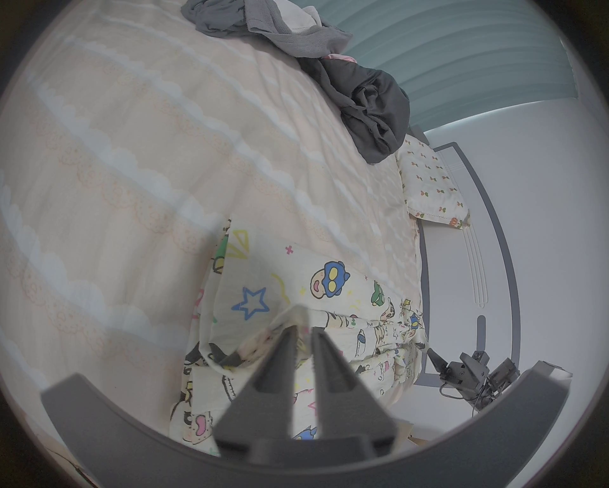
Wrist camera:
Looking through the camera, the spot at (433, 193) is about 25 inches away.
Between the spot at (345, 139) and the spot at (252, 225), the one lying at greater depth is the spot at (345, 139).
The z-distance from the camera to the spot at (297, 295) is 5 inches.
